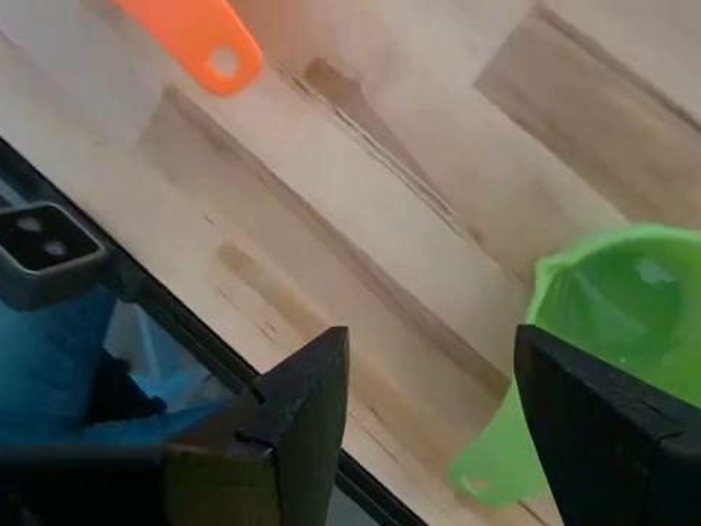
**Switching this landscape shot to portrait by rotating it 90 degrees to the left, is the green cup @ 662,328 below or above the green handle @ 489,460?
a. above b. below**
a

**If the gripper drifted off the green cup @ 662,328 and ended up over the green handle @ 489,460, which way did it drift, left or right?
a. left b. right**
a

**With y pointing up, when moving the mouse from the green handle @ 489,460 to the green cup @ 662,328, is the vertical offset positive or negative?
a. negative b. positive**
b

